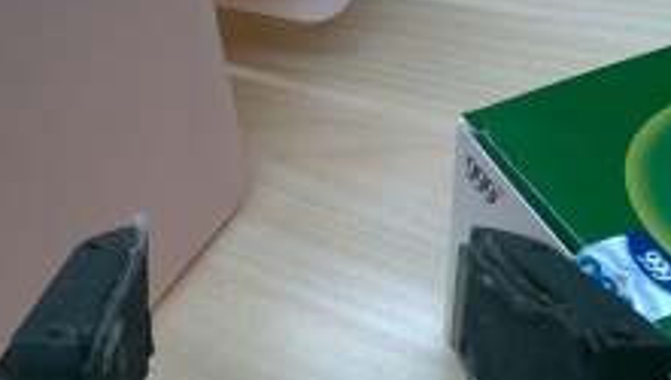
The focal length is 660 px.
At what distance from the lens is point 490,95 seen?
0.259 meters

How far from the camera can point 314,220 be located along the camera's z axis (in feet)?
0.720

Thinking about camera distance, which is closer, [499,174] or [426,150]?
[499,174]

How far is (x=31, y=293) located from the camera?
14.8cm

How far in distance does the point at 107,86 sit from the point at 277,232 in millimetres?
82

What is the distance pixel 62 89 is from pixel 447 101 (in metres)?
0.156

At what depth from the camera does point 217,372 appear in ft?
0.591

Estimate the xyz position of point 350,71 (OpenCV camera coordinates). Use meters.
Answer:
(0.005, -0.048, 0.278)

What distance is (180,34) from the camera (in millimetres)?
171

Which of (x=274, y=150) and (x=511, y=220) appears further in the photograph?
(x=274, y=150)

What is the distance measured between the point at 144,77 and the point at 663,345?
0.131 m

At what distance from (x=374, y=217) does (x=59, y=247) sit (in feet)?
0.339

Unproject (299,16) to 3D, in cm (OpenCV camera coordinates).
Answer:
(-1.6, -7.0, 27.1)

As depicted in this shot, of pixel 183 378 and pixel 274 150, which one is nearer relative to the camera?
pixel 183 378

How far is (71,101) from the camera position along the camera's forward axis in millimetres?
144

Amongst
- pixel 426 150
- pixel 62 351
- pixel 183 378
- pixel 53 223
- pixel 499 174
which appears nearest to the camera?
pixel 62 351

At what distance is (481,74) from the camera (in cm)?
26.9

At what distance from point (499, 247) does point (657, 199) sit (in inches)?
1.19

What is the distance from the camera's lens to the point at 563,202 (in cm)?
11.5

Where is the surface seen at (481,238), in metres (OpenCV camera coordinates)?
(0.024, 0.008, 0.115)

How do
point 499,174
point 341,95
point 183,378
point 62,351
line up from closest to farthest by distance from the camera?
point 62,351 → point 499,174 → point 183,378 → point 341,95

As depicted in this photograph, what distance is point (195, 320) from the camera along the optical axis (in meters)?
0.193
